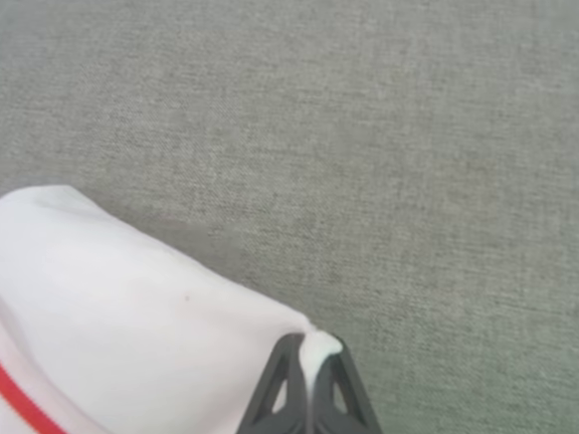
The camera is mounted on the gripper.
[request] Distance to the spot at pixel (332, 68) exceeds distance to the spot at pixel (51, 303) by how much? Roughly is fine. Use a full sentence.
[reply] Relative to the spot at pixel (51, 303), the spot at pixel (332, 68) is further back by 5 centimetres.
[request] Does the gap between the lens and the spot at pixel (208, 201) exceed 26 centimetres? Return a boolean.
[reply] false
[request] How much is the distance from the spot at pixel (426, 256) to the spot at pixel (109, 179)? Roughly is fine. Use a full sentence.
[reply] The real-world distance between the spot at pixel (426, 256) and the spot at pixel (109, 179) is approximately 11 centimetres.
[request] How far away from the viewer does the spot at pixel (426, 256) sit? Roughly is fine. Use a full sentence.
[reply] From the viewpoint of this photo, the spot at pixel (426, 256) is 14 centimetres away.
